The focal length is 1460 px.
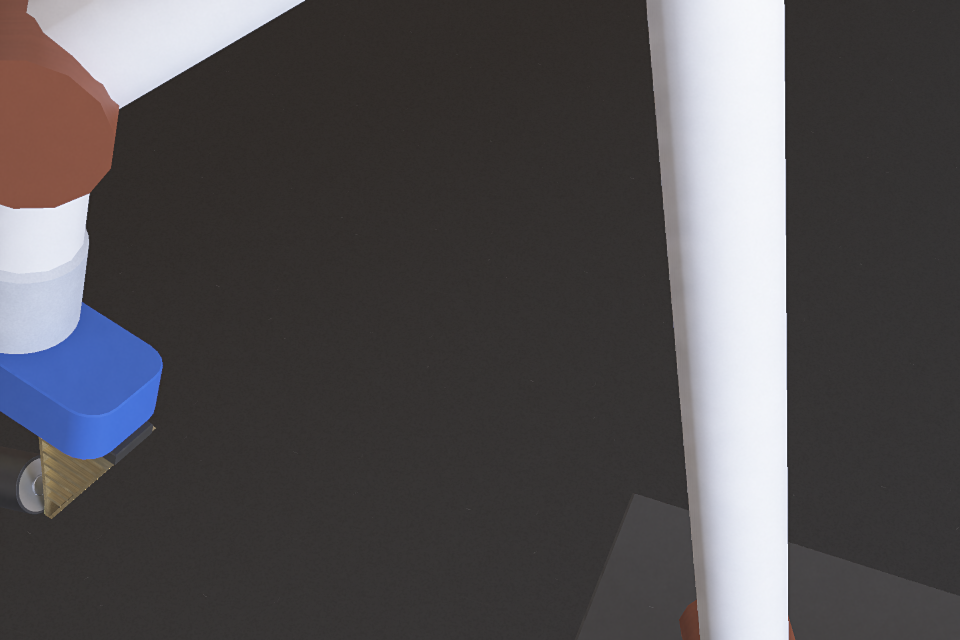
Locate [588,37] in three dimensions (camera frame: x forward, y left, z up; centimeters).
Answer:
(285.3, -21.2, 55.2)

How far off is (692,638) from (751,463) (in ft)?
0.652

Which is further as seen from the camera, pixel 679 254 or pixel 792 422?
pixel 792 422

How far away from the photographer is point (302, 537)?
1.959 m

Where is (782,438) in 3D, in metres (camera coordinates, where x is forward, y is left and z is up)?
(0.657, -0.136, -0.053)

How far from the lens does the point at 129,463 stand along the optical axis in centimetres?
203.8

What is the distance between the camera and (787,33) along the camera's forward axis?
9.486 feet

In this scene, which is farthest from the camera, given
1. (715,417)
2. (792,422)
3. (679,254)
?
(792,422)

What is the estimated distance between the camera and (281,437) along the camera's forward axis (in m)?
2.084

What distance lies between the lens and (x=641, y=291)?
233.4 centimetres

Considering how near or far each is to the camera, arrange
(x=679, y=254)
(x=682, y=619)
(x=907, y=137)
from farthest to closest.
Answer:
1. (x=907, y=137)
2. (x=682, y=619)
3. (x=679, y=254)

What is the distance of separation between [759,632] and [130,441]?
347 mm

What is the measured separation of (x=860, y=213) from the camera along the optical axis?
2497 mm

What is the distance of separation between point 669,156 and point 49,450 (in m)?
0.277

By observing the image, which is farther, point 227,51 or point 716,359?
point 227,51

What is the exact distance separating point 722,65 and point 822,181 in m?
2.128

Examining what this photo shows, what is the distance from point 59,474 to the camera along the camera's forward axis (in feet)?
1.975

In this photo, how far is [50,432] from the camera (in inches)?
22.22

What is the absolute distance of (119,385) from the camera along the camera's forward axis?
0.567 m

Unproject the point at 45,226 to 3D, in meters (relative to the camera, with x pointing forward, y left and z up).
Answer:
(0.524, 0.156, 0.034)

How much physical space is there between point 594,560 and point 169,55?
155.0 centimetres

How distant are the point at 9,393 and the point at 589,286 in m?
1.811
